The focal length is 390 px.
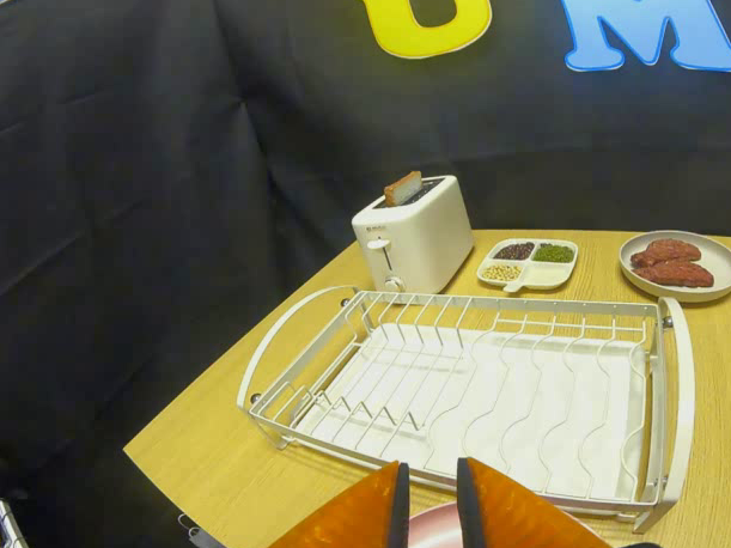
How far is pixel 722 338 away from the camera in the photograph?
0.315m

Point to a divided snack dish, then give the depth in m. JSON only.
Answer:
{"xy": [529, 265], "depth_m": 0.598}

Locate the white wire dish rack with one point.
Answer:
[479,391]

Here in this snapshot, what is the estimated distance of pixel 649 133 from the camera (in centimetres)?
53.2

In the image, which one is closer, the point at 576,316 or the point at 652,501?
the point at 652,501

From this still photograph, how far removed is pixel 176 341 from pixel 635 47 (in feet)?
4.123

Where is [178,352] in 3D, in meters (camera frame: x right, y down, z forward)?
(-0.499, 0.219, 0.934)

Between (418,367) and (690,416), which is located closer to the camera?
(690,416)

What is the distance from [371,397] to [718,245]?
1.971 feet

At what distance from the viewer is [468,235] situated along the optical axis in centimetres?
71.0

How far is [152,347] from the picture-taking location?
0.883m

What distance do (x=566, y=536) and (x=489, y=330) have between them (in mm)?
413

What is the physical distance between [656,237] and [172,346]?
3.634 ft

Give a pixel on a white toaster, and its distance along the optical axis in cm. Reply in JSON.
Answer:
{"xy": [413, 233], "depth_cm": 56.2}

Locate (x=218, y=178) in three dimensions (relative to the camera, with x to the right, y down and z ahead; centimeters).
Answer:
(-40.1, -29.6, 98.0)

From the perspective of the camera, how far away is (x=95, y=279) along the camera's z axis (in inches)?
30.80

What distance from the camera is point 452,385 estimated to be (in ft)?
1.327

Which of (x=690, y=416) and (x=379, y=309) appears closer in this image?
(x=690, y=416)

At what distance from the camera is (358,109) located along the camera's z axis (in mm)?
826

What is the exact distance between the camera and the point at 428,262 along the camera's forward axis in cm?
59.2
